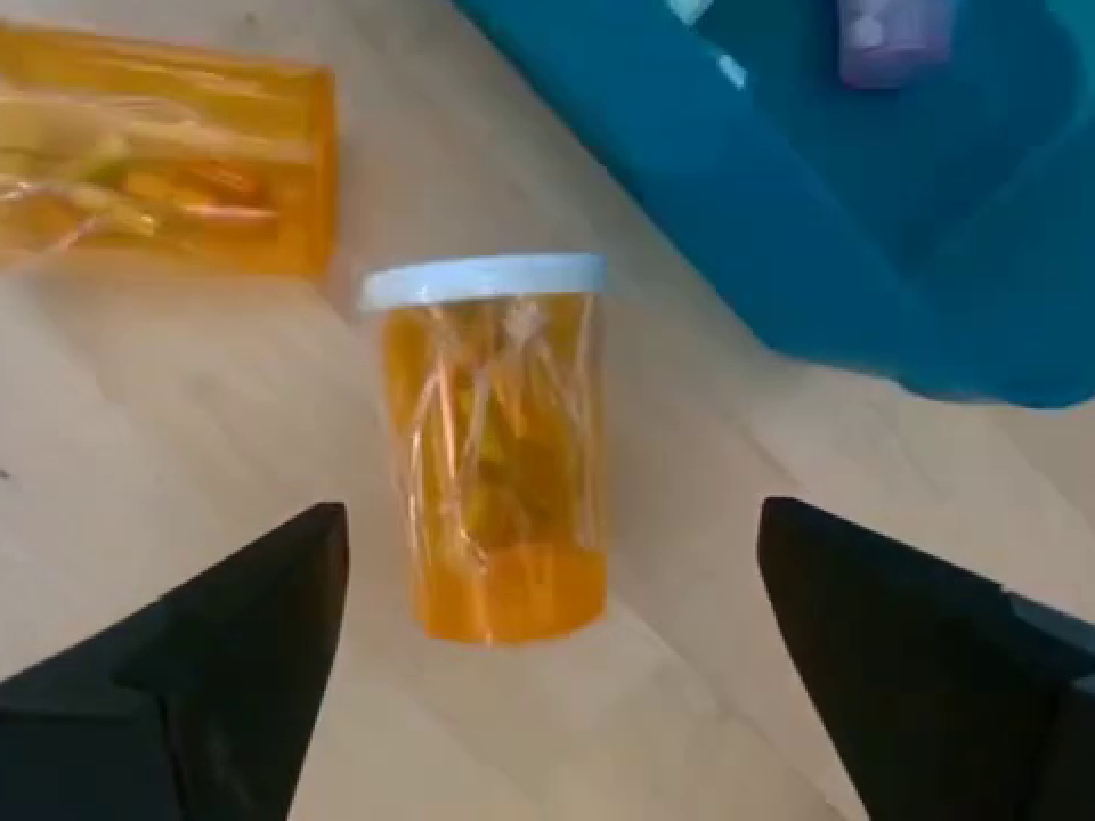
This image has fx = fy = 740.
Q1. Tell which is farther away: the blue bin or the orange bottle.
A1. blue bin

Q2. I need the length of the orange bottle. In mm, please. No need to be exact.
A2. 66

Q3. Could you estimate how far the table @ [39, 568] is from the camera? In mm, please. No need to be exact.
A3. 152

